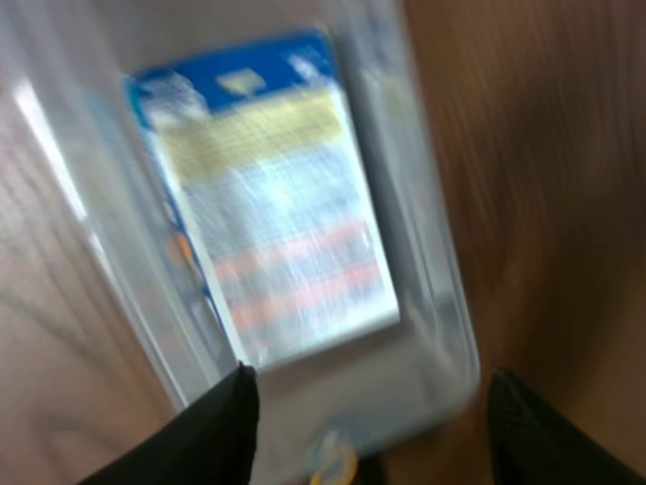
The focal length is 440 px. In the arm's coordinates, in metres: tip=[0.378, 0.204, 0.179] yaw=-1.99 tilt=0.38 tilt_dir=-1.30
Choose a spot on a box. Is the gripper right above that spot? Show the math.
Box: at (276, 202)
Spot straight below the gripper: (291, 251)
Gap right in the image ≈ -0.008 m
Gap up in the image ≈ 0.027 m
Image right, in the arm's axes = (cos(yaw), sin(yaw)) = (cos(-1.99), sin(-1.99)) = (-0.407, -0.913)
Image up, in the arm's axes = (-sin(yaw), cos(yaw)) = (0.913, -0.407)
Move = gap right × image right + gap up × image up = -0.008 × (-0.407, -0.913) + 0.027 × (0.913, -0.407) = (0.028, -0.004) m
Target = tip + move = (0.378, 0.204) + (0.028, -0.004) = (0.406, 0.200) m
Length of the move = √(0.028² + (-0.004)²) = 0.028 m
Lined up (within 0.02 m)? 0.028 ≥ 0.02, so no
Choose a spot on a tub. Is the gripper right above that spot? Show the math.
Tub: at (438, 317)
Spot straight below the gripper: (291, 251)
Gap right in the image ≈ 0.106 m
Gap up in the image ≈ -0.061 m
Image right, in the arm's axes = (cos(yaw), sin(yaw)) = (cos(-1.99), sin(-1.99)) = (-0.407, -0.913)
Image up, in the arm's axes = (-sin(yaw), cos(yaw)) = (0.913, -0.407)
Move = gap right × image right + gap up × image up = 0.106 × (-0.407, -0.913) + (-0.061) × (0.913, -0.407) = (-0.099, -0.072) m
Target = tip + move = (0.378, 0.204) + (-0.099, -0.072) = (0.279, 0.132) m
Length of the move = √((-0.099)² + (-0.072)²) = 0.122 m
Lined up (within 0.02 m)? 0.122 ≥ 0.02, so no
